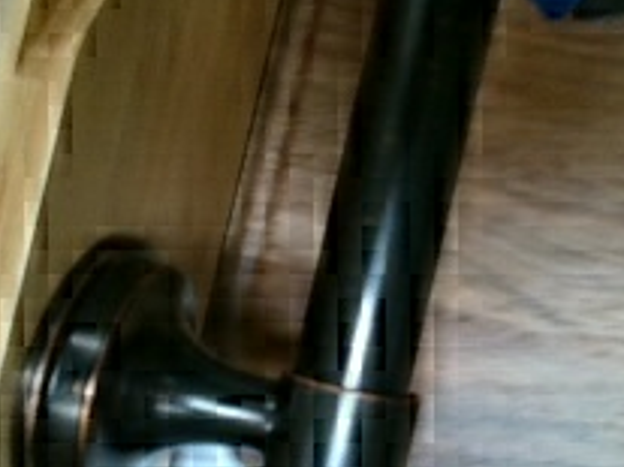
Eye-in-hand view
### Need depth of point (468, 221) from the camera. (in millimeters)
226 millimeters

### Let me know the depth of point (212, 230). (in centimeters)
22.7 centimeters

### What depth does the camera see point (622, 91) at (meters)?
0.220 meters

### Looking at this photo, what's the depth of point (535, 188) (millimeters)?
223 millimeters

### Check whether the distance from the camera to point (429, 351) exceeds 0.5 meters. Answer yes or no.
no

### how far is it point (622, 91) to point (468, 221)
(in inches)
1.9 inches

